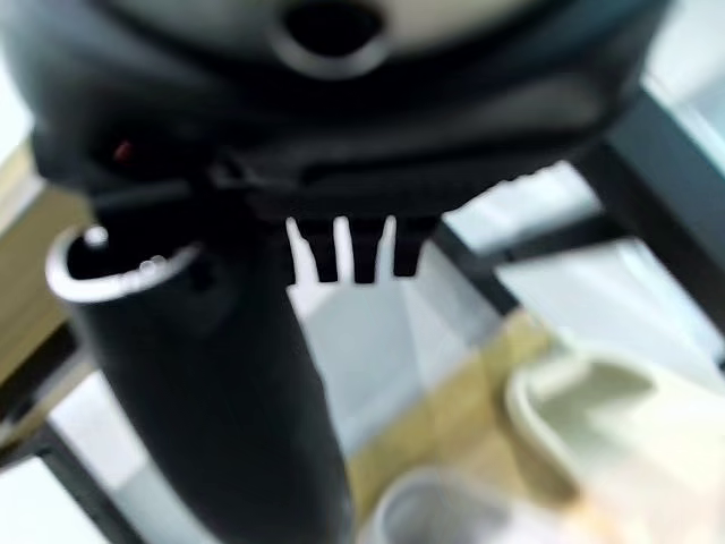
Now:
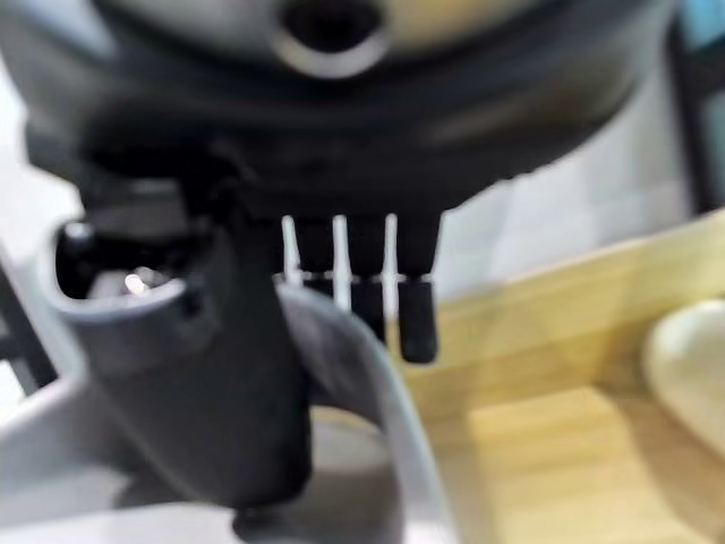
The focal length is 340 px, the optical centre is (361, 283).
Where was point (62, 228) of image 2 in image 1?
on the gripper
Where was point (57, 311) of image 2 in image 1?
moved
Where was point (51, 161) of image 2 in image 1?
on the gripper
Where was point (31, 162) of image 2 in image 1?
on the gripper
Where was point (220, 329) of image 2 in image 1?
on the gripper
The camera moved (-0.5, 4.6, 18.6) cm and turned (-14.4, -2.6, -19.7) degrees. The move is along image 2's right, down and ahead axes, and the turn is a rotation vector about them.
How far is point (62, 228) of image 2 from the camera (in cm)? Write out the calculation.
Match in image 1: it moves with the camera, so can't triangulate
Depth by eye ≈ 5.5 cm
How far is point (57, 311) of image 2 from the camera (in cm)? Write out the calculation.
Match in image 1: it moved, so can't triangulate
Depth by eye ≈ 5.1 cm
